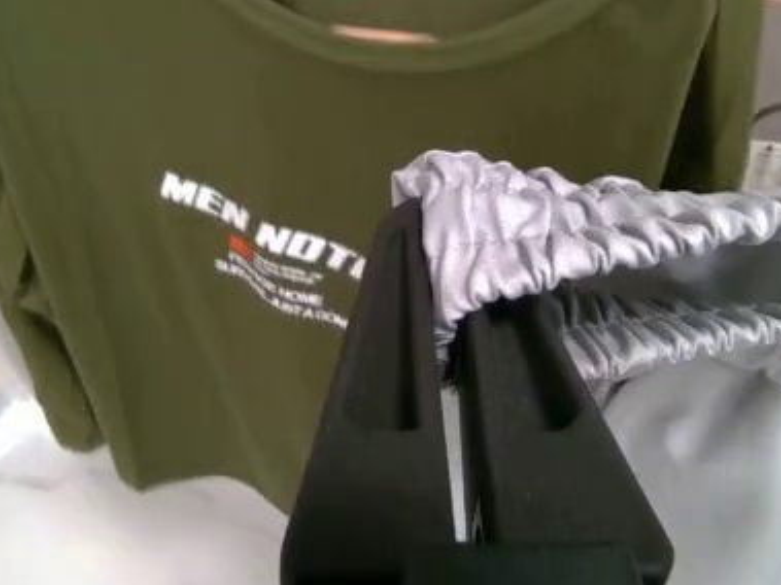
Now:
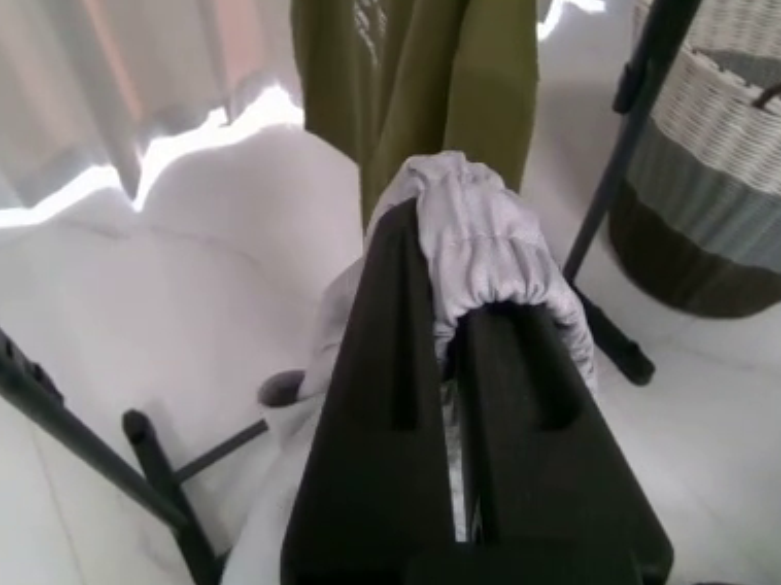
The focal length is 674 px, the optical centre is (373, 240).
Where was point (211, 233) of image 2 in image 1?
hidden
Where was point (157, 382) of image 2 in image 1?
out of view
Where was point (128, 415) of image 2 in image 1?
out of view
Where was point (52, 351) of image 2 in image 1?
out of view
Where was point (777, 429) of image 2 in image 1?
out of view
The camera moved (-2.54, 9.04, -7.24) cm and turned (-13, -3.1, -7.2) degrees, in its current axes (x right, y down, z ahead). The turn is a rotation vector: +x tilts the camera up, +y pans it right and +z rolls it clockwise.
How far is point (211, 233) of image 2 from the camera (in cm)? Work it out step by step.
Match in image 1: hidden, so can't triangulate
Depth by eye ≈ 126.8 cm
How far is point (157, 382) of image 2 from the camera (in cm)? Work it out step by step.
Match in image 1: out of view, so can't triangulate
Depth by eye ≈ 109.7 cm
